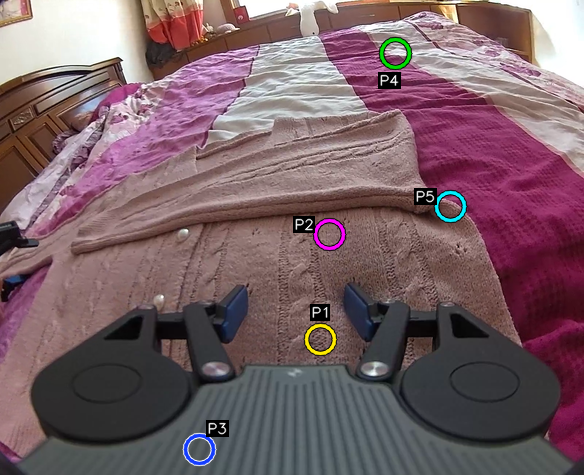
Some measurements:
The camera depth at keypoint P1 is 134 mm.
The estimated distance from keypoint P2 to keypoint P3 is 160 mm.
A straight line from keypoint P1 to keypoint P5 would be 117 mm long.
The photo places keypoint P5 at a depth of 157 mm.
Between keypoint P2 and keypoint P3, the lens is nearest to keypoint P3.
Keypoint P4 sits 666 mm from the camera.
